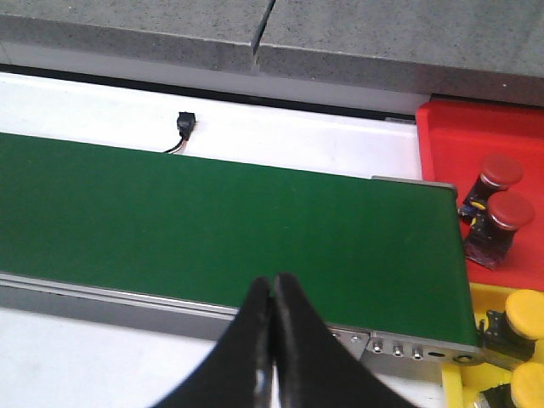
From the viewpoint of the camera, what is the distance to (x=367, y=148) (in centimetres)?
52.3

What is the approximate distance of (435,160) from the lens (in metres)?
0.51

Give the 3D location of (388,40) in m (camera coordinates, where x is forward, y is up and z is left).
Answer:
(0.505, 0.184, -0.143)

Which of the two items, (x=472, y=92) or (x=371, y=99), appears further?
(x=371, y=99)

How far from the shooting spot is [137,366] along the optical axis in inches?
13.92

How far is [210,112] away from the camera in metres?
0.56

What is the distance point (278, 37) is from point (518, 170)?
0.977 feet

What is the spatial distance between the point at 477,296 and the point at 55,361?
1.205 feet

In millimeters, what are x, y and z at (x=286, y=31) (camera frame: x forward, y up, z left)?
(515, 200, -20)

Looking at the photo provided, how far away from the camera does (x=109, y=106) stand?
56.9 cm

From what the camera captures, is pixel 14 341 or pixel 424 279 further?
pixel 14 341

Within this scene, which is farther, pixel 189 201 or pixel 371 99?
pixel 371 99

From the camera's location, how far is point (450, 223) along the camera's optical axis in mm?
364

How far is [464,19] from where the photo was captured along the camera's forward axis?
53.9 centimetres

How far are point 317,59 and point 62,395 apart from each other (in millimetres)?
421

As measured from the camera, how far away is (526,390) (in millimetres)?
272

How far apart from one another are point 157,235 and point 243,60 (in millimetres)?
261

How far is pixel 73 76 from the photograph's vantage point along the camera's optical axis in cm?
60.9

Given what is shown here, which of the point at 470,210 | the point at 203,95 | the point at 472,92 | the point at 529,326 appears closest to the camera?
the point at 529,326

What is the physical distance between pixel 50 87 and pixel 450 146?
0.55 m

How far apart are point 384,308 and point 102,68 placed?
0.49 metres

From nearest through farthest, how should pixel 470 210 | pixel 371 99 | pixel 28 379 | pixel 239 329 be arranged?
pixel 239 329 → pixel 28 379 → pixel 470 210 → pixel 371 99

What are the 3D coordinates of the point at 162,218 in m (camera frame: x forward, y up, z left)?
(0.364, -0.021, 0.093)
